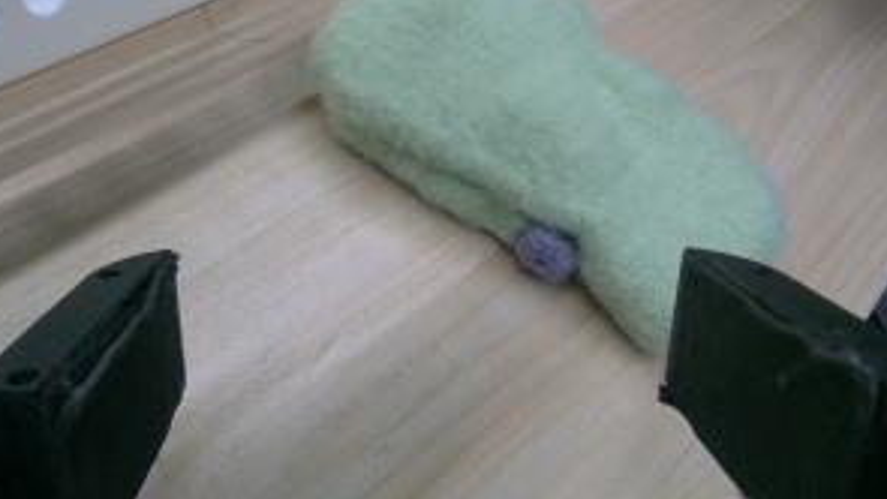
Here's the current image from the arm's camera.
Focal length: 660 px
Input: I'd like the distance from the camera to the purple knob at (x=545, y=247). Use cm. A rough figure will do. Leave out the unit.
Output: 14
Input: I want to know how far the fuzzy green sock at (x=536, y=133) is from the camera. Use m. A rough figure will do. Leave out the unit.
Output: 0.14
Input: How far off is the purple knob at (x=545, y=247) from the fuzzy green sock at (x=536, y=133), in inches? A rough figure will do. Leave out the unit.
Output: 1
